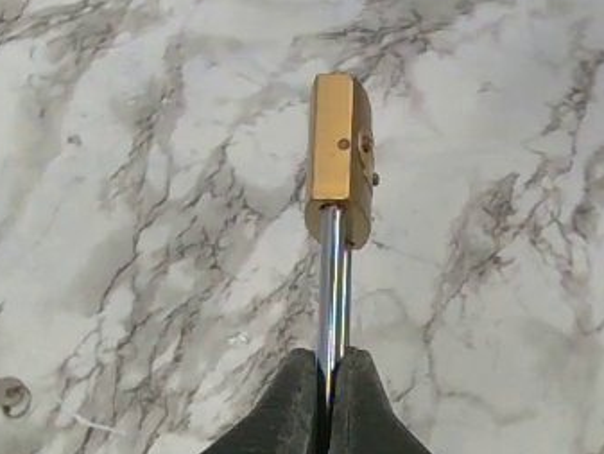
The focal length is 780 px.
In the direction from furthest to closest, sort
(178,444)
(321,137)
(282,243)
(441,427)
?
(282,243) → (441,427) → (178,444) → (321,137)

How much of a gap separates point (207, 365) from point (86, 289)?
0.072m

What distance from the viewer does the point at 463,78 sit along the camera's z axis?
0.516 m

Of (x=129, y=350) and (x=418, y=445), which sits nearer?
(x=418, y=445)

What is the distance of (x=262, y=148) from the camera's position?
1.513 feet

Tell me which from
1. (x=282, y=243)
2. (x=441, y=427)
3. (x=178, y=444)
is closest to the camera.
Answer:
(x=178, y=444)

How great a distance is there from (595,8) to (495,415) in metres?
0.335

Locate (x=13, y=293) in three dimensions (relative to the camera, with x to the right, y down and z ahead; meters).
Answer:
(-0.141, 0.033, 0.395)

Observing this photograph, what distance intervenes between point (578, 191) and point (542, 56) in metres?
0.109

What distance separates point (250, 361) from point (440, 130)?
19.7cm

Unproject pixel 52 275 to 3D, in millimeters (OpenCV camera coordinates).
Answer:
(-125, 25, 403)

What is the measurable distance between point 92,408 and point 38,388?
27mm

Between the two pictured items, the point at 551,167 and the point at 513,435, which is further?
the point at 551,167

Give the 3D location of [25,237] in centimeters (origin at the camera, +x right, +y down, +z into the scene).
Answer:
(-14.0, 0.6, 41.0)

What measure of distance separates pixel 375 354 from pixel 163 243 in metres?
0.127

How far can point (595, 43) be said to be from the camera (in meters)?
0.555

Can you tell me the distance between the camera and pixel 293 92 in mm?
485

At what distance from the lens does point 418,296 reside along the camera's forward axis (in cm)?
43.2

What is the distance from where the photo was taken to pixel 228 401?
386 millimetres

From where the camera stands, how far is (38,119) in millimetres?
445

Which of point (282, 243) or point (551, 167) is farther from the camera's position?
point (551, 167)

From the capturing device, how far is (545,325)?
437mm

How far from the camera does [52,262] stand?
406 mm
